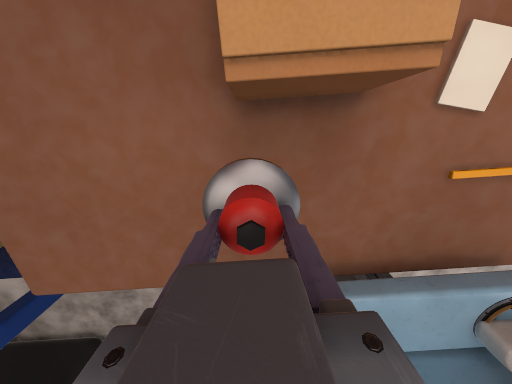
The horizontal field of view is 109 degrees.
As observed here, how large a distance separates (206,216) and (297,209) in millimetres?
84

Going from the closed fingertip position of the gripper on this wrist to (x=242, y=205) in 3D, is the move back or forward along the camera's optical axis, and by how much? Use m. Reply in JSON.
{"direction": "back", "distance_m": 0.041}

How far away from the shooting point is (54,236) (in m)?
0.403

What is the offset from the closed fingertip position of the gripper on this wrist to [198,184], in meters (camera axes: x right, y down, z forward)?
(-0.112, -0.036, 0.203)

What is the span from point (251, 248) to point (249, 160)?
0.234ft

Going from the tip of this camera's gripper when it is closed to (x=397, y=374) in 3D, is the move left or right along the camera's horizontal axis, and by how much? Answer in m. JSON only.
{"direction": "right", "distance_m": 0.035}

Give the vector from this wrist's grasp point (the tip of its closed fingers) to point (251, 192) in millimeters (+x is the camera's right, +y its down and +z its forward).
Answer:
(0, -21, -29)

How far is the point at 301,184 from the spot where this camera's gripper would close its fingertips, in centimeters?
23.0

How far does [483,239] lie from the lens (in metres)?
0.423

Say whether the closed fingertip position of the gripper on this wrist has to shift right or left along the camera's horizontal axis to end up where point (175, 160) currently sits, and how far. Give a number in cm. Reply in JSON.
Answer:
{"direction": "left", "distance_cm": 15.1}

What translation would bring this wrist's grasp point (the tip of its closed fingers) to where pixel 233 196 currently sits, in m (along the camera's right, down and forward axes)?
(-0.014, -0.018, -0.025)

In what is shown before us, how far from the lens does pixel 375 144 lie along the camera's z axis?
1.147 ft

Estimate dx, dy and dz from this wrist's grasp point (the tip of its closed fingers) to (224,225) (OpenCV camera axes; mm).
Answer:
(-18, 2, -38)

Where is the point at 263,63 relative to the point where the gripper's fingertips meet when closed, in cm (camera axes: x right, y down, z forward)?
(1.1, -15.0, 1.8)

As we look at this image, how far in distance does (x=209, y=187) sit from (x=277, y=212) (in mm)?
66

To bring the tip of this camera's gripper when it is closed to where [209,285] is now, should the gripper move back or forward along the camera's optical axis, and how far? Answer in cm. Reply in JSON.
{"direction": "back", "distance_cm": 12.6}

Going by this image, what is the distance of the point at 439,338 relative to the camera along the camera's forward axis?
1.277 ft

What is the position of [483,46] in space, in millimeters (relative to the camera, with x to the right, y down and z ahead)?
(364, -233, 295)

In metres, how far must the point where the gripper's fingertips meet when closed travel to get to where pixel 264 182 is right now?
0.033

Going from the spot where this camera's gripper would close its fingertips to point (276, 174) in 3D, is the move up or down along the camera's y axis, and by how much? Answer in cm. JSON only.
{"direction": "up", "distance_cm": 3.6}
